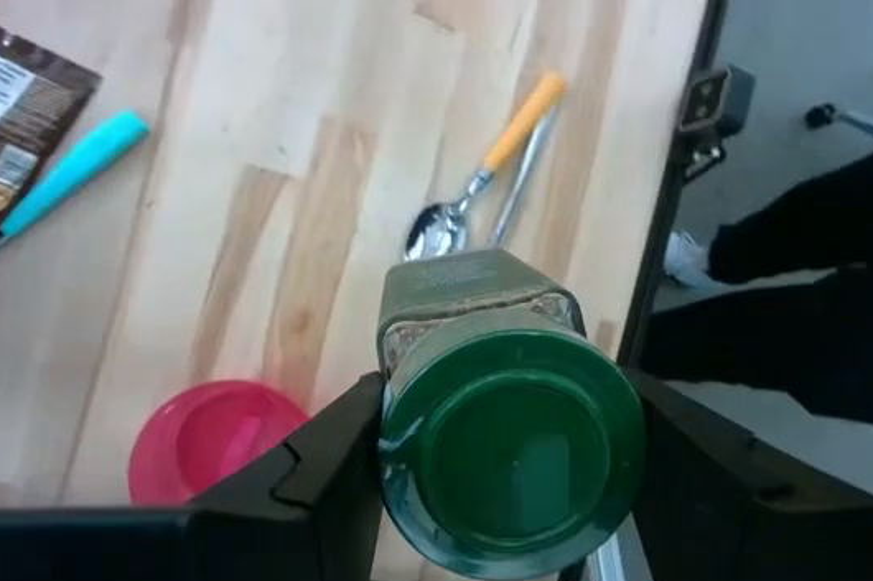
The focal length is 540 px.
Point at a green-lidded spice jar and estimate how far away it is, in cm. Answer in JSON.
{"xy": [513, 443], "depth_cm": 8.5}
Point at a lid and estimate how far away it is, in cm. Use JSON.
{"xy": [231, 418], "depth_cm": 37.2}
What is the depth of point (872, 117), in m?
1.440
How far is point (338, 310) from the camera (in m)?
0.389
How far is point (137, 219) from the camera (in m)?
0.356
